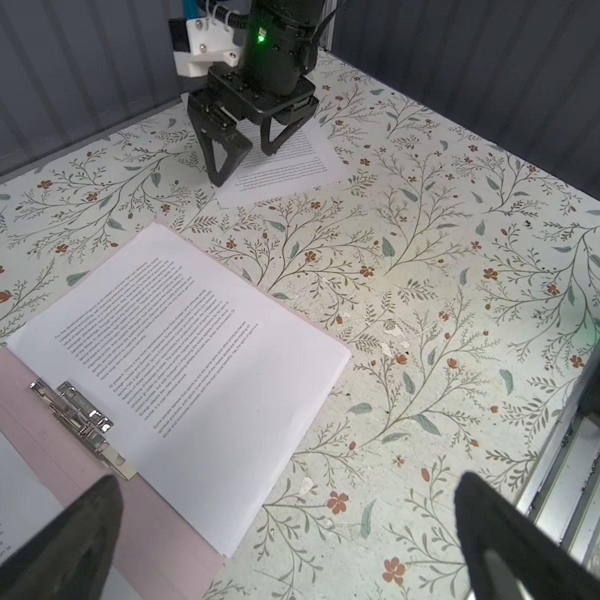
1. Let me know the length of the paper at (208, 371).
303 mm.
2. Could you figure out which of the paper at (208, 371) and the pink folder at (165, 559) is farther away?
The paper.
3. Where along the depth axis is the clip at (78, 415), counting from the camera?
322 mm.
